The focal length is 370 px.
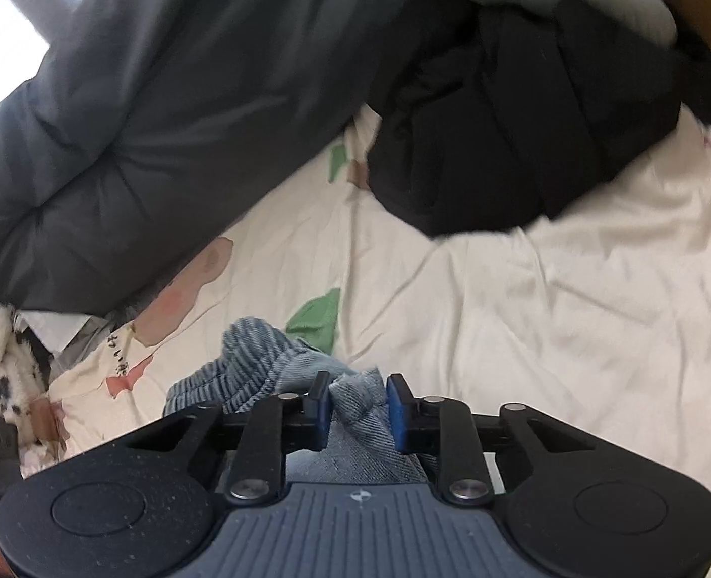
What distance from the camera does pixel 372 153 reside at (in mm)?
357

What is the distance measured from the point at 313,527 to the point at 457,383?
18.5 centimetres

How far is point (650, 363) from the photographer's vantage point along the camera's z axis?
16.0 cm

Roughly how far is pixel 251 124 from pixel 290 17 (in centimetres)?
13.3

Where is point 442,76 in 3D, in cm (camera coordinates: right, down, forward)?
(7.4, -18.4, 28.0)

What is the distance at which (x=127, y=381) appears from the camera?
41.3cm

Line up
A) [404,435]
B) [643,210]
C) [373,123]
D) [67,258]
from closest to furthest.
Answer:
1. [404,435]
2. [643,210]
3. [373,123]
4. [67,258]

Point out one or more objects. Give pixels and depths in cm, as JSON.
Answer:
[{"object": "denim", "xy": [266, 354], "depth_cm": 19.5}, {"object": "dark grey duvet", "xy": [166, 103], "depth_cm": 35.6}]

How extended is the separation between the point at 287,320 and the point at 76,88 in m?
0.402

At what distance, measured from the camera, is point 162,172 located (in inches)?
15.92

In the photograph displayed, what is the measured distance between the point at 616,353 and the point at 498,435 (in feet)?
0.483

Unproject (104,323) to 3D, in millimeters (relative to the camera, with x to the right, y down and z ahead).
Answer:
(-420, 56, 521)

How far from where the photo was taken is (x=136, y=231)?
440 mm

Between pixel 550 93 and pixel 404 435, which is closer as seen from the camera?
pixel 404 435

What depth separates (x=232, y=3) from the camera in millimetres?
292

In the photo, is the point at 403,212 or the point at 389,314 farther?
the point at 403,212

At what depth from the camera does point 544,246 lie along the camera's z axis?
22.6 centimetres

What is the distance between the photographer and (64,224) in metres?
0.421
